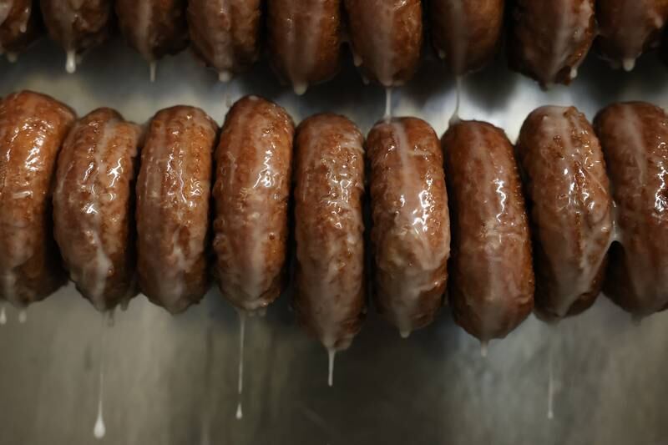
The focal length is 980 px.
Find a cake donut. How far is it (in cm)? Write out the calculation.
Position in the image: (329, 229)
Edges: (327, 113), (331, 349)
Span in the image = √((331 − 327)² + (349 − 113)²) = 236 px
Physical span ≈ 8.5 cm
Depth = focal length × physical span / span in the image = 980 × 8.5 / 236 = 35.3 cm
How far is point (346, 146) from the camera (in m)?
0.359
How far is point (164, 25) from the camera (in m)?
0.378
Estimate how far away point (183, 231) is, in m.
0.348
